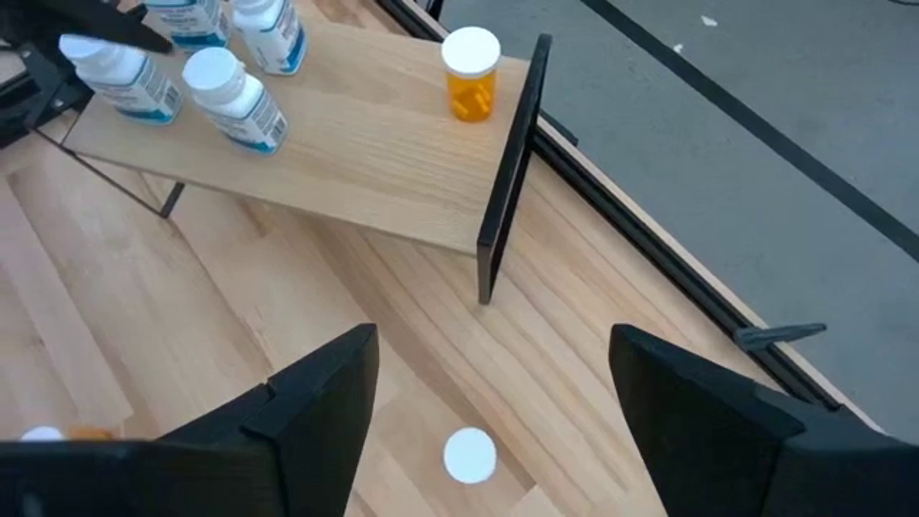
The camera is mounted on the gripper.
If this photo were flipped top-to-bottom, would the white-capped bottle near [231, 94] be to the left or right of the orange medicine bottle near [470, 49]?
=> left
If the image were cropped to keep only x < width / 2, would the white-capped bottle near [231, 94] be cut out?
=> no
